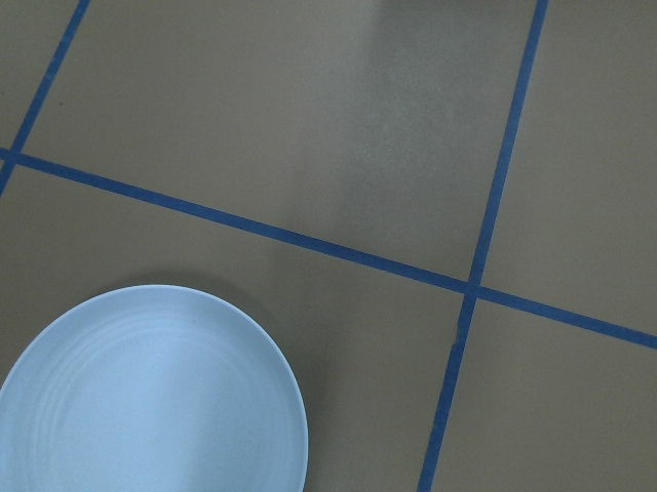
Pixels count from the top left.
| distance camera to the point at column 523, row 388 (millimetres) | 370 |
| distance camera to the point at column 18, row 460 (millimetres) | 340 |
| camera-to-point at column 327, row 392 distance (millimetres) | 370 |
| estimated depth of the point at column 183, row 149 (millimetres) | 405 |
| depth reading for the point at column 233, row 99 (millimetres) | 414 |
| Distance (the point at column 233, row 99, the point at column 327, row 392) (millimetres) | 259 |
